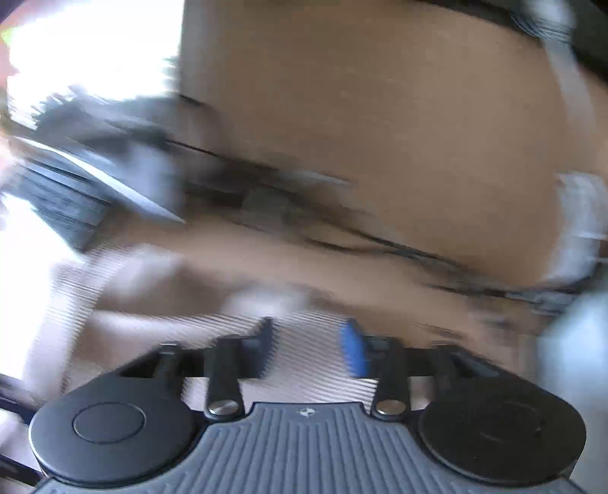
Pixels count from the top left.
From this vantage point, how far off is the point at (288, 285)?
Approximately 27.5 centimeters.
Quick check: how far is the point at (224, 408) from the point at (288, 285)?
The distance is about 21.7 centimeters.
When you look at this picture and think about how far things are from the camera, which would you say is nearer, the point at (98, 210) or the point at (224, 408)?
The point at (224, 408).
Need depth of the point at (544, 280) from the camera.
Depth: 26.1 centimeters.
